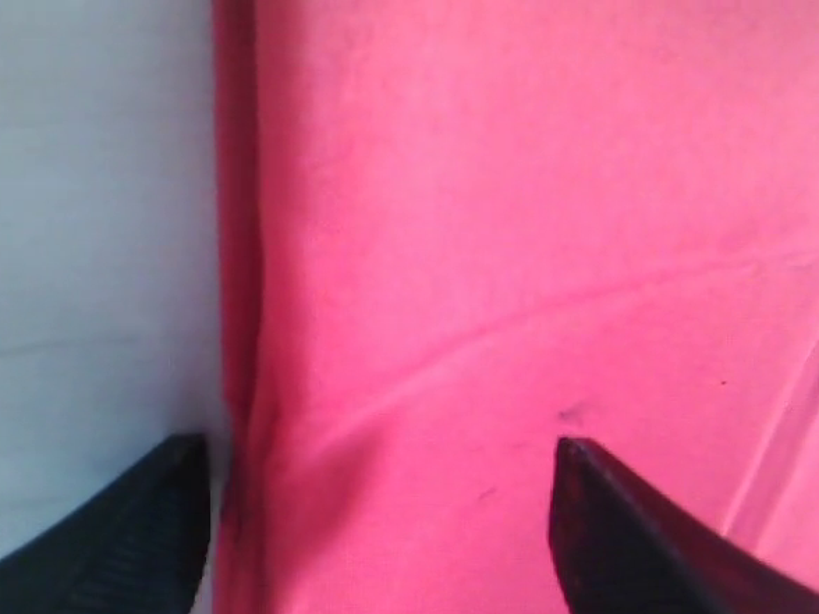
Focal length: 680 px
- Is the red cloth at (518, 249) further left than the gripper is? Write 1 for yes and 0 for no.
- 0
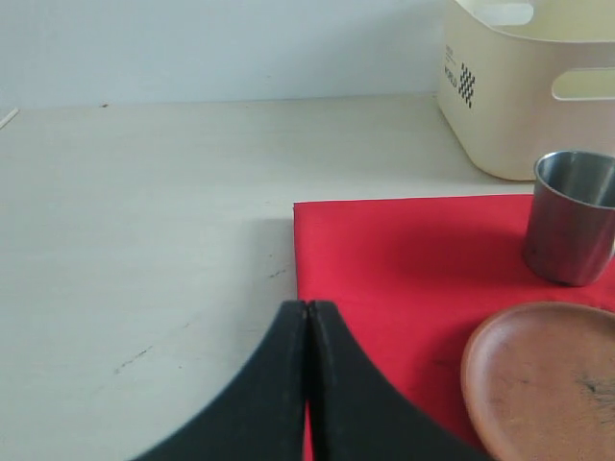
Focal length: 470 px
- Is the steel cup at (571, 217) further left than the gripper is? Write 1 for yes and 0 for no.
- 0
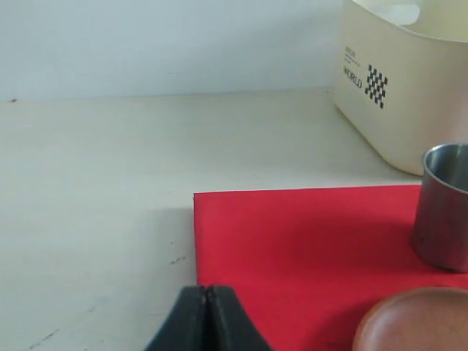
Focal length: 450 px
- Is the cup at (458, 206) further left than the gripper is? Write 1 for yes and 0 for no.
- 0
